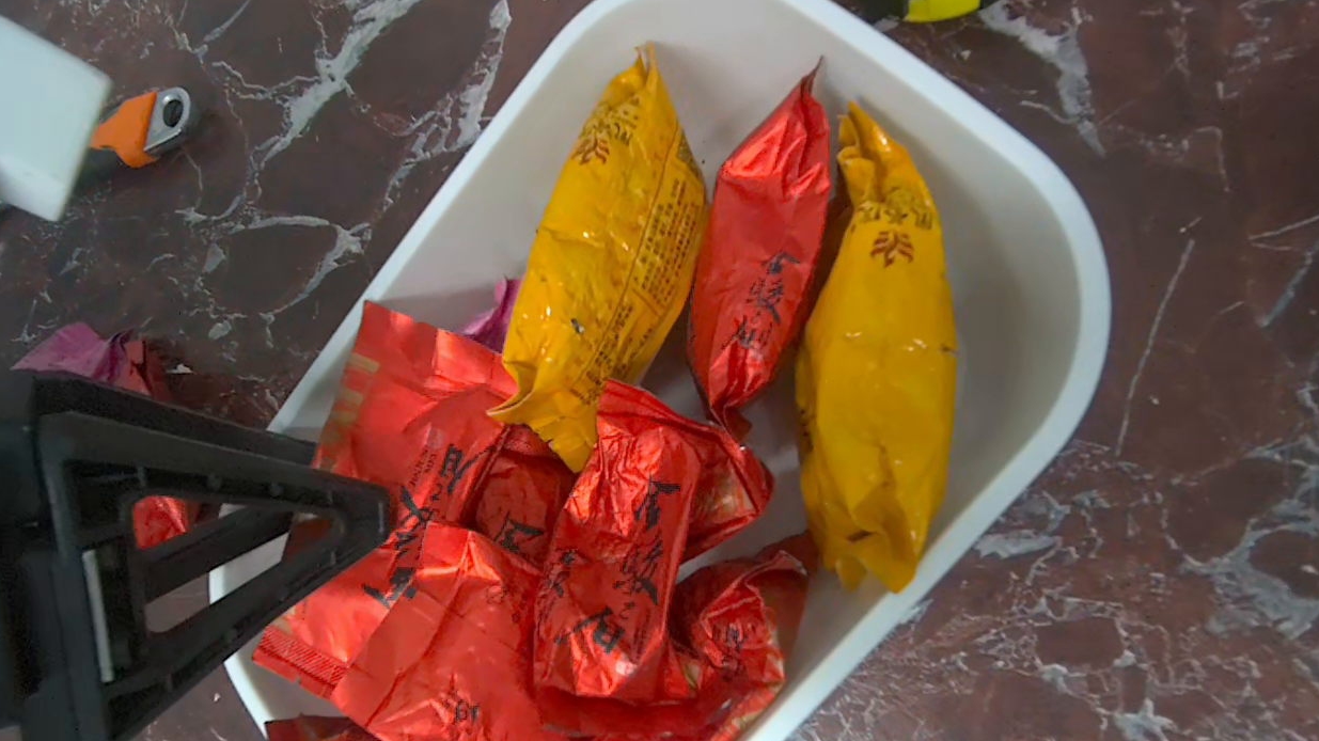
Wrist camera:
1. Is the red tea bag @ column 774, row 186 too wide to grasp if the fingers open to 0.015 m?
Yes
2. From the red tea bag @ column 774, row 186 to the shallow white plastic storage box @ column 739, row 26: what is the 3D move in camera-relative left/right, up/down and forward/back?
Left by 0.010 m, up by 0.040 m and back by 0.000 m
